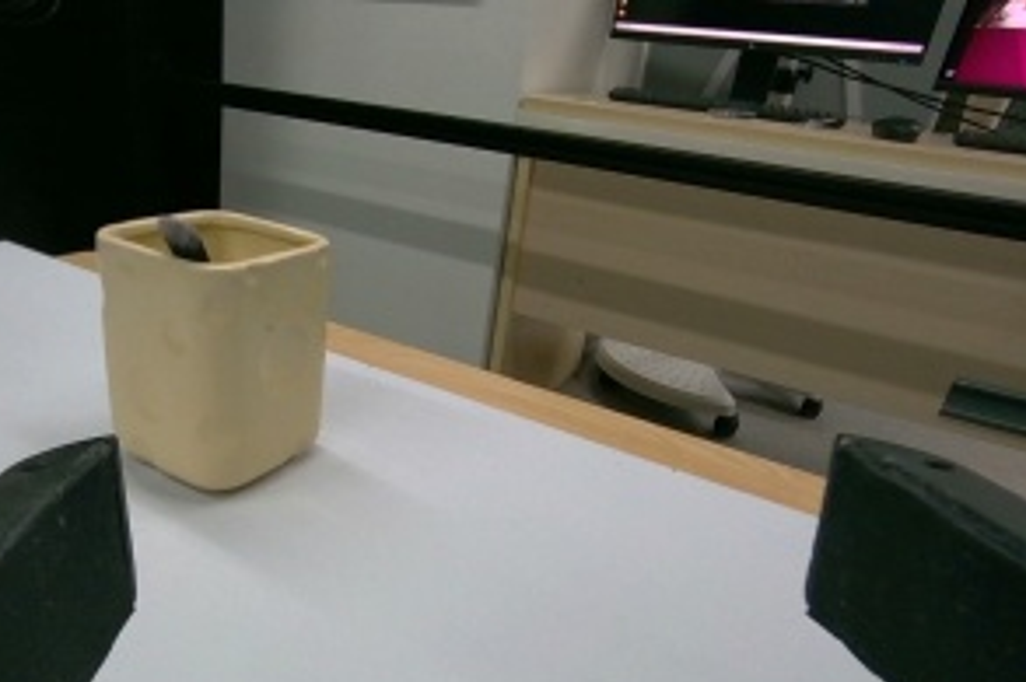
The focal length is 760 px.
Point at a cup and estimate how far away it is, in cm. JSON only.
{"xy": [211, 344], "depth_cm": 30.6}
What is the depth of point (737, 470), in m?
0.46
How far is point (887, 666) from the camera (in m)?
0.08
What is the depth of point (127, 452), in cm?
36.4
